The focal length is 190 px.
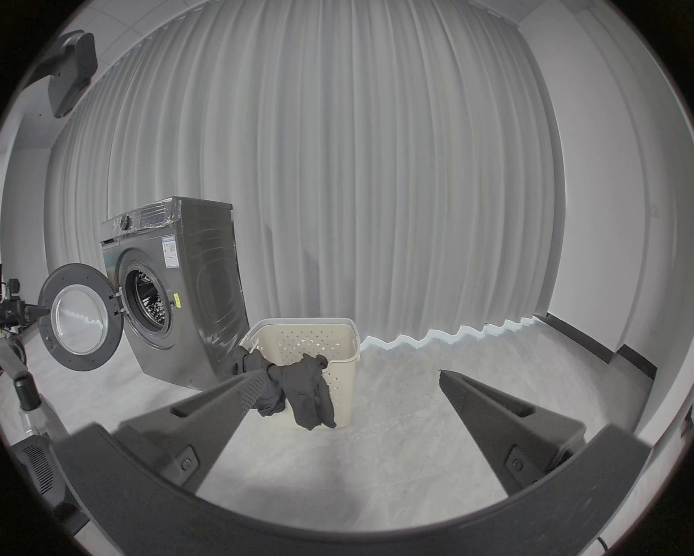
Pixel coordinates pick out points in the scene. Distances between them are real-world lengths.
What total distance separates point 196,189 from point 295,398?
1.249 metres

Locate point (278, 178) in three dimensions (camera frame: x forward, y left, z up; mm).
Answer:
(828, 337, 487)

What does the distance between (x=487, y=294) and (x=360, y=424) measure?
1056mm

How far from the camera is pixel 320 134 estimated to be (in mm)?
753

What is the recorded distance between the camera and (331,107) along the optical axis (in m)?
0.731

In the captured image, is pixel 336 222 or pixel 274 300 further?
pixel 274 300

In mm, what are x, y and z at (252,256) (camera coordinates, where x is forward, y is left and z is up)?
(962, 522, 115)

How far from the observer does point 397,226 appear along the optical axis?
0.903 m

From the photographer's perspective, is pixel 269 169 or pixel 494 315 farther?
pixel 494 315

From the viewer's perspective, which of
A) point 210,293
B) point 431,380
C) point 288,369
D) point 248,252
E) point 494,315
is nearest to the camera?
point 288,369

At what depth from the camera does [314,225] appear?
2.964 ft

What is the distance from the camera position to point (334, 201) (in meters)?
0.889

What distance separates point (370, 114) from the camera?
0.745m

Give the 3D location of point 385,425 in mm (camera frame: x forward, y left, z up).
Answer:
(593, -145, -564)

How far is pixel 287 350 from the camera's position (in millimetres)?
749

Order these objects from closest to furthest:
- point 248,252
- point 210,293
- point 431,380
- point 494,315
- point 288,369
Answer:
point 288,369, point 210,293, point 431,380, point 248,252, point 494,315

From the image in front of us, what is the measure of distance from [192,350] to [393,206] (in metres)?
1.123

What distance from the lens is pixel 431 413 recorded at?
62.1 cm

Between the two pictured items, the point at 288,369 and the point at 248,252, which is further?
the point at 248,252

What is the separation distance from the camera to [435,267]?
0.964 metres

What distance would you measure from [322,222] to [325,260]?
18.9 centimetres

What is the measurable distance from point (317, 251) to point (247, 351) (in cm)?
57.5

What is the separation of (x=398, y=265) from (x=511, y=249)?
0.781 metres
